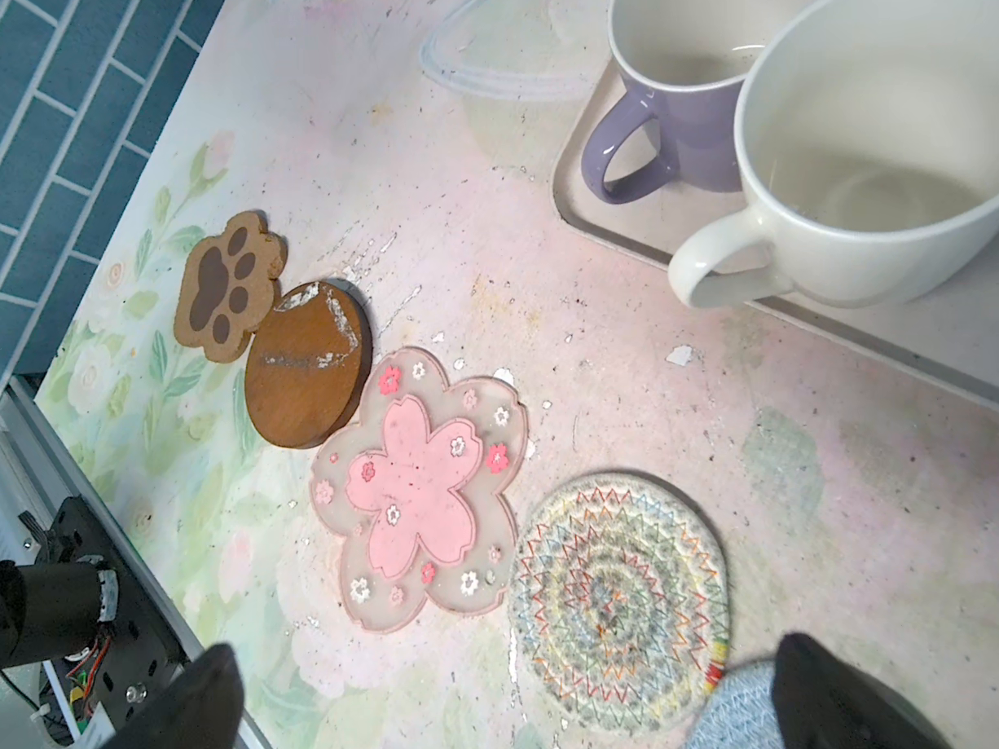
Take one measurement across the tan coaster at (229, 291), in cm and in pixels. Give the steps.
True size ≈ 11.1 cm
Opposite edges: (196, 346), (263, 220)
Size in the image = √((263 - 196)² + (346 - 220)²) = 143 px
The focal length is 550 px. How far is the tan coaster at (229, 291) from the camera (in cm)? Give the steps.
Depth = focal length · true size / size in the image = 550 · 11.1 / 143 = 42.7 cm
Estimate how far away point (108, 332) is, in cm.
52.5
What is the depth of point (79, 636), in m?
0.39
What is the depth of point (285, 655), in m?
0.34
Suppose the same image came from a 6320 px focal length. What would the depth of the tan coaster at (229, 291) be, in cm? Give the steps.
Depth = focal length · true size / size in the image = 6320 · 11.1 / 143 = 490.6 cm
